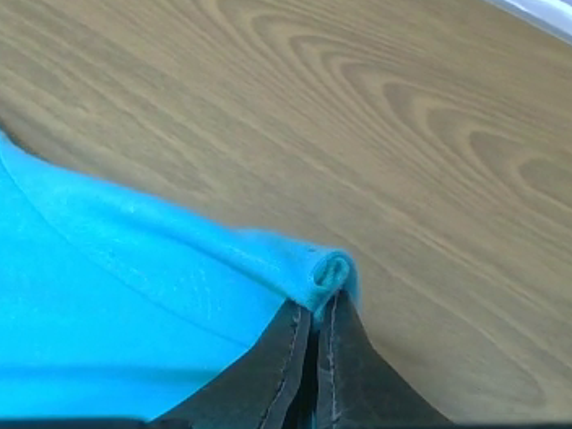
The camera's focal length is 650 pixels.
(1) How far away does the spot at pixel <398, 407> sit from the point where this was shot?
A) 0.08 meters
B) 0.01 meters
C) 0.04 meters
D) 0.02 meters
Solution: A) 0.08 meters
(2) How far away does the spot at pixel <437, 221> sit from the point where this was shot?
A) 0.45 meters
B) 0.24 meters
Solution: B) 0.24 meters
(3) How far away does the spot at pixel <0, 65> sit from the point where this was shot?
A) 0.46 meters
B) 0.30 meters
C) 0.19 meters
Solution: B) 0.30 meters
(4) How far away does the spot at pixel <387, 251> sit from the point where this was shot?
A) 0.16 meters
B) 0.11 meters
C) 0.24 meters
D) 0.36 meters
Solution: C) 0.24 meters
